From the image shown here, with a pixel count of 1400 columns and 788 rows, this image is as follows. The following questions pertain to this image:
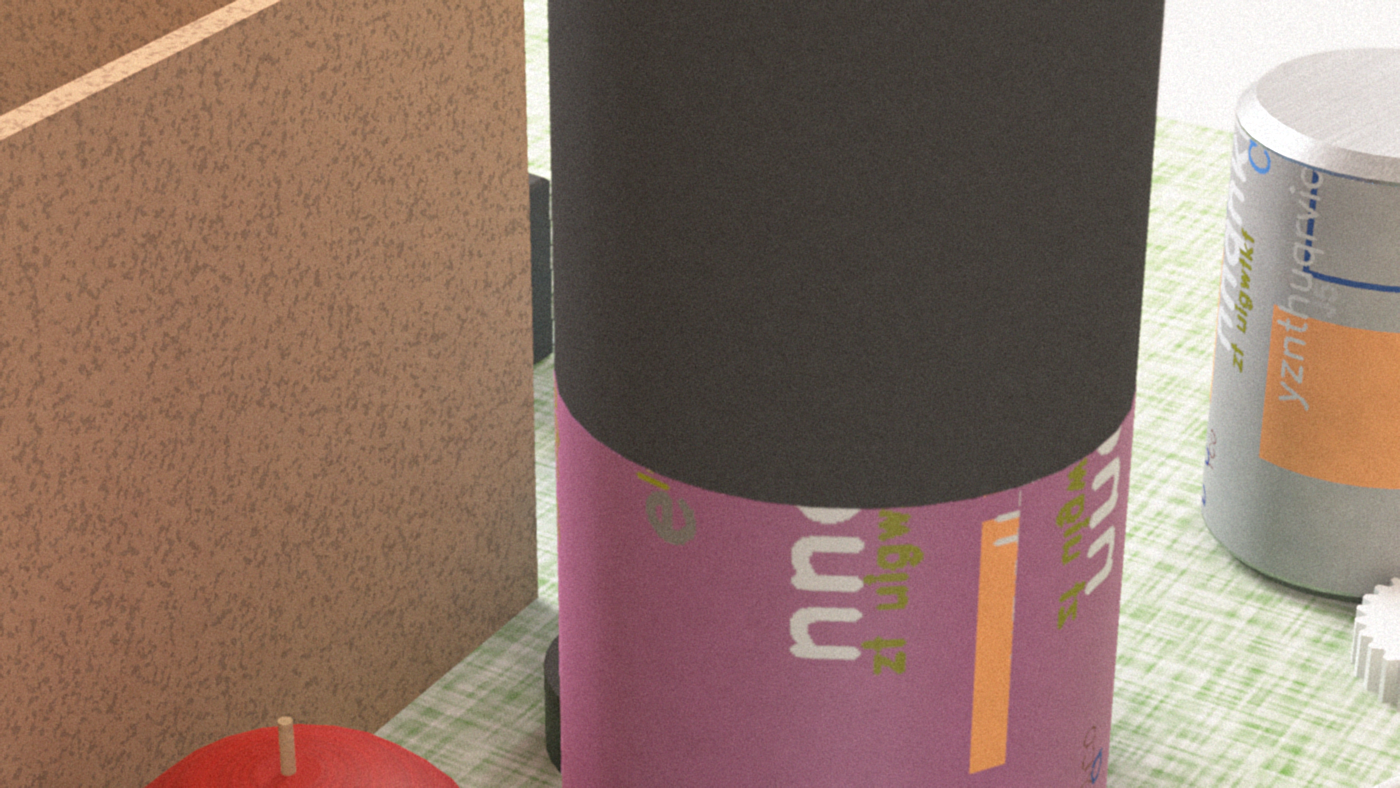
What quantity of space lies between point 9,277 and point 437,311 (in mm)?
137

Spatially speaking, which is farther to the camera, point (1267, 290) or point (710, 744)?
point (1267, 290)

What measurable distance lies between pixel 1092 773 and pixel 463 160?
0.719 ft

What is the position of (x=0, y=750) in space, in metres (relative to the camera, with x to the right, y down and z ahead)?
(-0.124, 0.063, 0.550)

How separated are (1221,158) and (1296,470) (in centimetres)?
25.9

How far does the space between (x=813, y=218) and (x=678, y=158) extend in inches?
0.79

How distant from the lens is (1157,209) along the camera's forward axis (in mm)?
906

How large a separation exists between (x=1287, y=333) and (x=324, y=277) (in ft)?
0.717

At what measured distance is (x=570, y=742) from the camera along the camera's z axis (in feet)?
1.602

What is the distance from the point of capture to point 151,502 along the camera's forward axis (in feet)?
1.876

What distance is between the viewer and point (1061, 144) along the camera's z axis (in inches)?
16.45

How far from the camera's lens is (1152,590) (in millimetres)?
715

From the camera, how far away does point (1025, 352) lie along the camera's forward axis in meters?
0.429

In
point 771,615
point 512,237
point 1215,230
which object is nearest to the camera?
point 771,615

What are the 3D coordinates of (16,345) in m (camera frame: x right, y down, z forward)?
(-0.116, -0.008, 0.527)

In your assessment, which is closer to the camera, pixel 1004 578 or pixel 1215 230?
pixel 1004 578

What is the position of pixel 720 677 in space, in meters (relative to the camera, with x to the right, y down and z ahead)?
(0.003, 0.041, 0.451)

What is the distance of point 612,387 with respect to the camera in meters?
0.443

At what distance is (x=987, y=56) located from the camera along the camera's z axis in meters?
0.405

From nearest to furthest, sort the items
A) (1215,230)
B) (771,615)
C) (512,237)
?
1. (771,615)
2. (512,237)
3. (1215,230)

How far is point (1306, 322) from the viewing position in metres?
0.682

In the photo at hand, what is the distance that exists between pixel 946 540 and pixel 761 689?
0.117 feet

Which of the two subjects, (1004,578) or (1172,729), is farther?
(1172,729)
